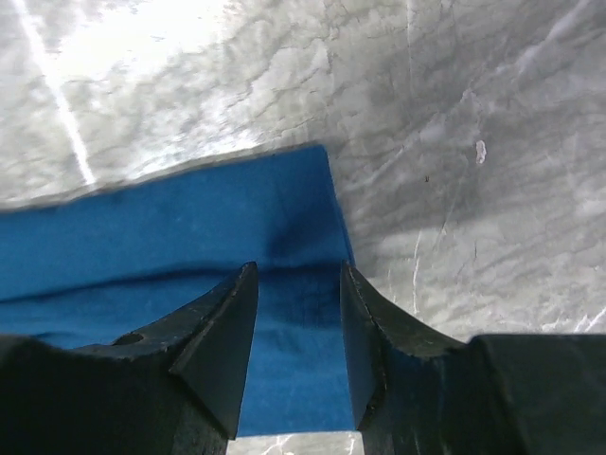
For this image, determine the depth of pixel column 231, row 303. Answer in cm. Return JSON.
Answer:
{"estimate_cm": 10.4}
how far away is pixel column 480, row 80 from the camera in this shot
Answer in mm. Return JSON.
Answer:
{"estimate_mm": 122}
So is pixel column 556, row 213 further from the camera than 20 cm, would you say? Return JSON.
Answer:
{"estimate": false}
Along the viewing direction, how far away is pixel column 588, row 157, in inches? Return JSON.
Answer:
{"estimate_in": 5.3}
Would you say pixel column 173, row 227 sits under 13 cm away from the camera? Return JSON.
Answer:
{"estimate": false}
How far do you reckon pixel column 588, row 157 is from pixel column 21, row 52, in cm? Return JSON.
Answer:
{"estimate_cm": 20.4}
